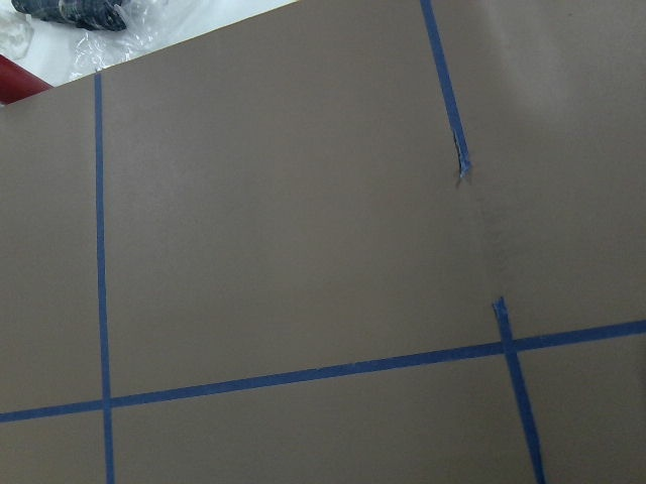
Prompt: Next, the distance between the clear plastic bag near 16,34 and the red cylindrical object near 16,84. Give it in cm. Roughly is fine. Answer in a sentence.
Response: In the real scene, the clear plastic bag near 16,34 and the red cylindrical object near 16,84 are separated by 20 centimetres, point to point.

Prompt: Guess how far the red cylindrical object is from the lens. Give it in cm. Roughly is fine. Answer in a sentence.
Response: The range from the camera to the red cylindrical object is 66 centimetres.

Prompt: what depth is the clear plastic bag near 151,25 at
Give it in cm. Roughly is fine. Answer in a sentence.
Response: The distance from the camera to the clear plastic bag near 151,25 is 70 centimetres.

